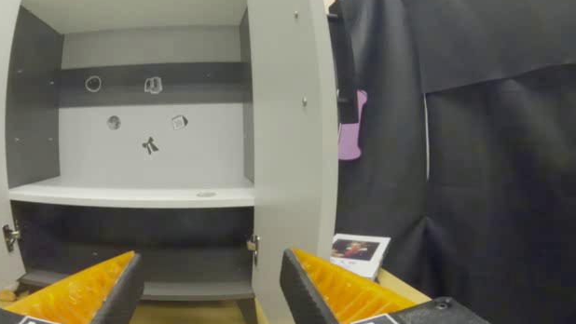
Of point <206, 228> and point <342, 140>, which one is farther from the camera?
A. point <342, 140>
B. point <206, 228>
Answer: A
Of point <349, 204> and point <315, 47>, which one is farther from the camera?
A. point <349, 204>
B. point <315, 47>
Answer: A
Of point <223, 274> and point <128, 236>, which one is farther from the camera?
A. point <223, 274>
B. point <128, 236>
Answer: B
Work out how far point <435, 79> is from the camera's viewpoint.
A. 27 inches
B. 91 inches
C. 61 inches
D. 40 inches
Answer: D
What distance separates point <349, 204> from point <315, 47>?
A. 10 inches
B. 15 inches
C. 24 inches
D. 37 inches
Answer: D
